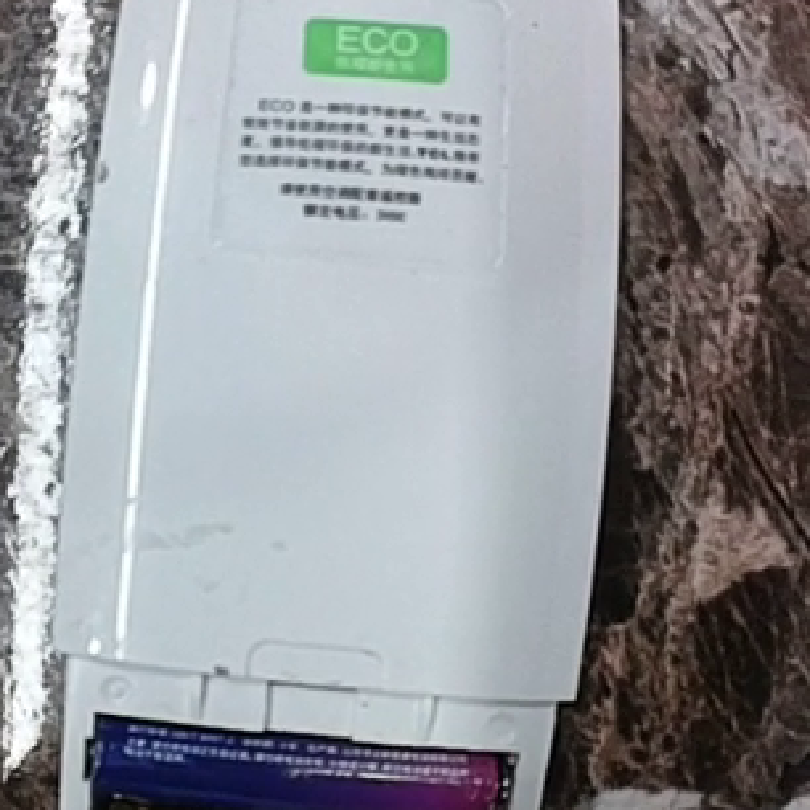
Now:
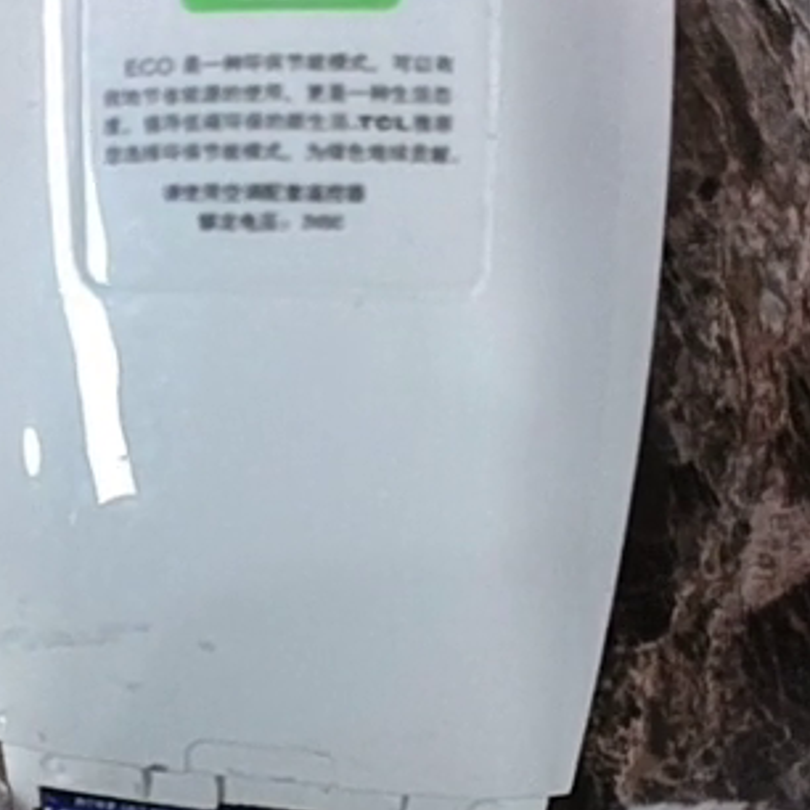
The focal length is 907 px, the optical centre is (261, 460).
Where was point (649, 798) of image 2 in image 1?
[618, 781]
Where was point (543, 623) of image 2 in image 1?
[552, 535]
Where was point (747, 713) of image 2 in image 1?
[701, 700]
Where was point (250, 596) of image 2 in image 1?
[324, 493]
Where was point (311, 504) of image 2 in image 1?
[383, 416]
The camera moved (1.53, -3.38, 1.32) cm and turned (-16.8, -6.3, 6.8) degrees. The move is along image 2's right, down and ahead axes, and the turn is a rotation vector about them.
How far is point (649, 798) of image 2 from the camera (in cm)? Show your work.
Same point in image 1: (618, 781)
Lens distortion: too large to triangulate
Depth ~ 8.9 cm
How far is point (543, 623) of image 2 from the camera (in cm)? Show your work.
Same point in image 1: (552, 535)
Lens distortion: too large to triangulate
Depth ~ 6.7 cm
